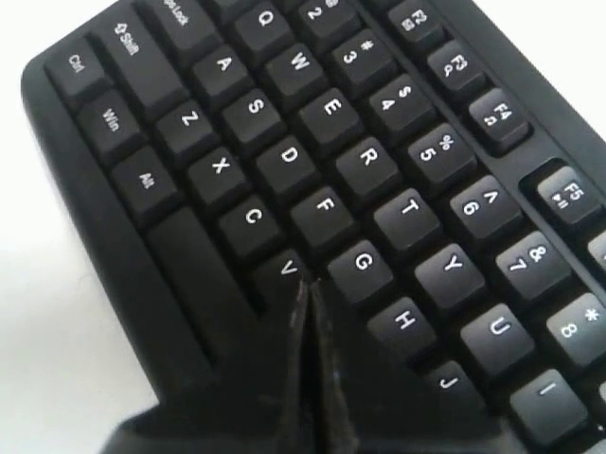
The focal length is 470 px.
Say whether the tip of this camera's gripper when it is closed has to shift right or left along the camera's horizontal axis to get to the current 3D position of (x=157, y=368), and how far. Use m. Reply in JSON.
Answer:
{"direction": "left", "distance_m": 0.043}

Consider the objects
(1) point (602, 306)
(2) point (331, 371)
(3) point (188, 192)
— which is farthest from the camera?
(3) point (188, 192)

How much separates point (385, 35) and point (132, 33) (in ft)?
0.270

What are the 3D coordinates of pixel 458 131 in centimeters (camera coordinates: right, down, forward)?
(4.5, -2.2, 13.6)

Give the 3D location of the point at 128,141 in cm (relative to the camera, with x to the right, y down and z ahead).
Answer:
(-5.5, -2.1, 14.7)

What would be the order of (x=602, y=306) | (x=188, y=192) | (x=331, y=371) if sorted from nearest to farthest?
(x=331, y=371) < (x=602, y=306) < (x=188, y=192)

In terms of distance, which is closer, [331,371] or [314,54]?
[331,371]

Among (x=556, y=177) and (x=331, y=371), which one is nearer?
(x=331, y=371)

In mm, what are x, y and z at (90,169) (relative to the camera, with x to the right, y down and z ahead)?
(-67, -12, 149)

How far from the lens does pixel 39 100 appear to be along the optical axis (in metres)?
0.158

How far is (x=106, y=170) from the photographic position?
149mm

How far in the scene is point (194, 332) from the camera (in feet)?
0.441

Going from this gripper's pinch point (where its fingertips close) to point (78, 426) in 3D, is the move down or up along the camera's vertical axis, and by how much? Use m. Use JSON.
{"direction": "down", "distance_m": 0.033}

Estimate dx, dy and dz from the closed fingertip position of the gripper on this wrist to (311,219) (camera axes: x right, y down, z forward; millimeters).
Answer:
(1, -31, 13)

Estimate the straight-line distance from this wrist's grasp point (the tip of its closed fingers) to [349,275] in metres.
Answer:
0.021

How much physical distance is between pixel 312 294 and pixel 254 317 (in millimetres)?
32

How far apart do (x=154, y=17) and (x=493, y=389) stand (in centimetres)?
15.0

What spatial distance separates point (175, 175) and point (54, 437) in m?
0.089

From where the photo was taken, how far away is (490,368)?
4.69 inches

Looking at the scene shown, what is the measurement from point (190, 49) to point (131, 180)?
0.046m

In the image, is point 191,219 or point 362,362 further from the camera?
point 191,219

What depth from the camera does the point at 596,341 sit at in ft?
0.384

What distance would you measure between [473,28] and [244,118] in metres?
0.074

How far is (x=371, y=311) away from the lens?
0.416 ft

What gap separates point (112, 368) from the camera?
14.7 cm

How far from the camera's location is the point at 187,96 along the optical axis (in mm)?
148

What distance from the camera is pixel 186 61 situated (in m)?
0.150
